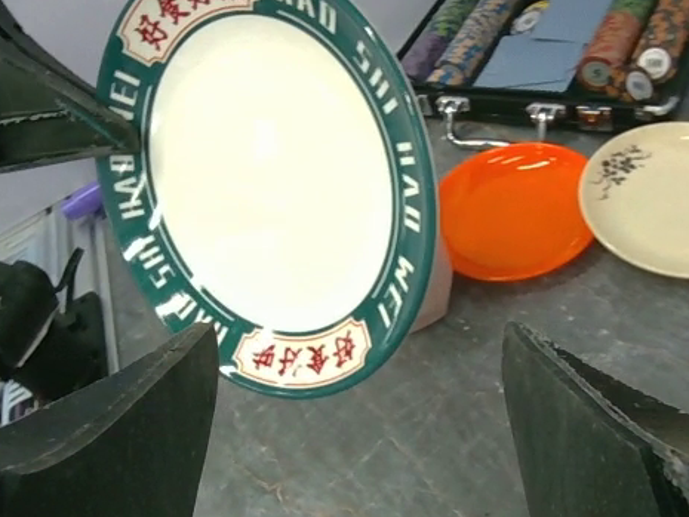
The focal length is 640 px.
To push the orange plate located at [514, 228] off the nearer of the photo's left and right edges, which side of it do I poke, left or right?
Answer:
left
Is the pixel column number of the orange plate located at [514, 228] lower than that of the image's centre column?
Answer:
no
